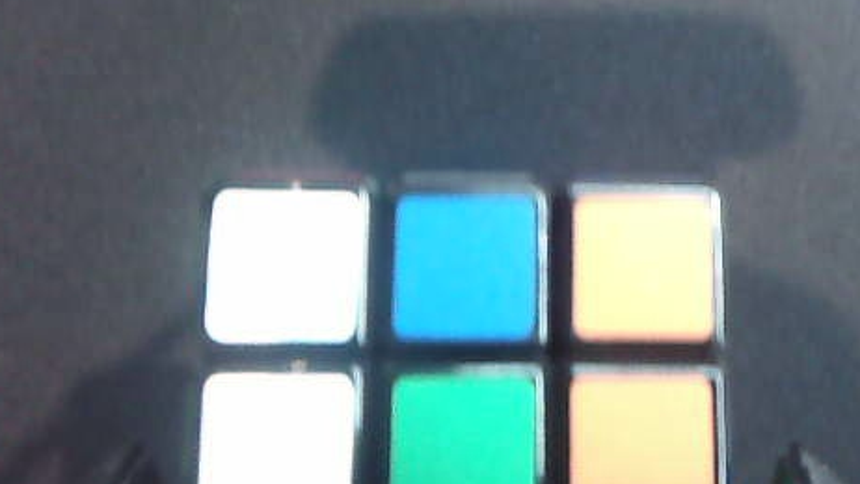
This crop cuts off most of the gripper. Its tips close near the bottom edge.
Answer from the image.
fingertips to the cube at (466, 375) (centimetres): 1.5
